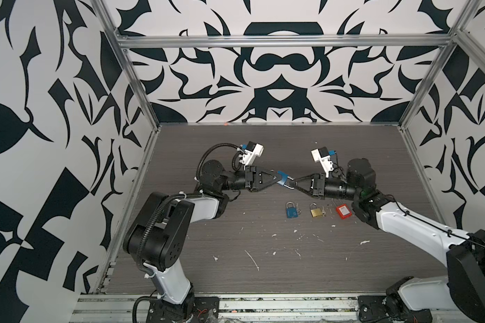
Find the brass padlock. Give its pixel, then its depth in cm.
(315, 211), 96.4 cm
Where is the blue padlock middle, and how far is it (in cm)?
(292, 212), 95.0 cm
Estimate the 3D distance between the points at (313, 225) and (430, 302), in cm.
41.6
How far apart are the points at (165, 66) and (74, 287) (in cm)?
79.9
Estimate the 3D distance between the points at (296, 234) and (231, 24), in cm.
77.0
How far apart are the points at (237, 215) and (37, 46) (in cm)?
72.9
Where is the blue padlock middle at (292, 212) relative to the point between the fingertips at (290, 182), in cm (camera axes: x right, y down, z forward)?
2.3, 12.8, 18.5
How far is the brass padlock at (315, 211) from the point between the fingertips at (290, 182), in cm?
26.0
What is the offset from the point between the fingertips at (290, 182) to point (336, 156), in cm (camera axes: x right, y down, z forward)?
13.0, -7.6, -1.2
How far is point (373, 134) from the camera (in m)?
1.25
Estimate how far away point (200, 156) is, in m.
0.68
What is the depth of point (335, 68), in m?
1.07
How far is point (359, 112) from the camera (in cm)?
124.9
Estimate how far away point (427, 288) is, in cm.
56.2
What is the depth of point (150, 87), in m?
1.12
